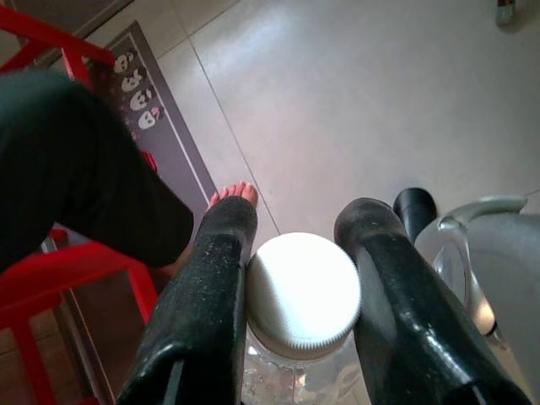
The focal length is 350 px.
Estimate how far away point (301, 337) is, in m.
0.071
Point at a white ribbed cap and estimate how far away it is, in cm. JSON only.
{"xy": [302, 282], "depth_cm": 7.6}
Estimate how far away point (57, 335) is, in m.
0.899
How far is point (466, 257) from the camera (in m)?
0.326
